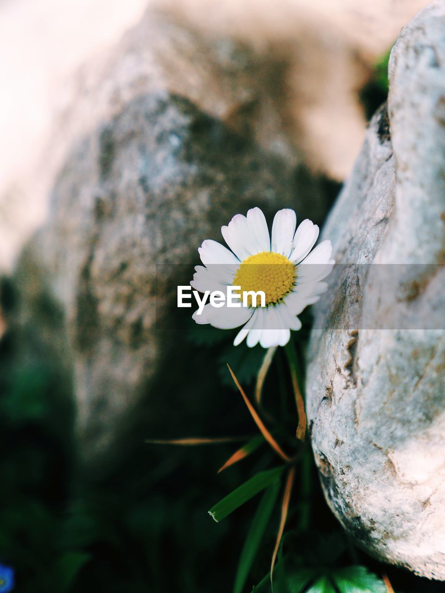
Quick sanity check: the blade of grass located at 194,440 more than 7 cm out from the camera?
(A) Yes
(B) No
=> A
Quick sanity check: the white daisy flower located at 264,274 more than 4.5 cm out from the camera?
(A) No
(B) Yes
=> B
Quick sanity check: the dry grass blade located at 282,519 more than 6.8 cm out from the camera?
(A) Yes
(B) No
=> A
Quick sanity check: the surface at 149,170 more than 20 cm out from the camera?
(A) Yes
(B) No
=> B
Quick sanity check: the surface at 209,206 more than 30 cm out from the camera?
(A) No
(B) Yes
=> A
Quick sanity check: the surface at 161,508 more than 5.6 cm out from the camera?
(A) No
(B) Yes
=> B
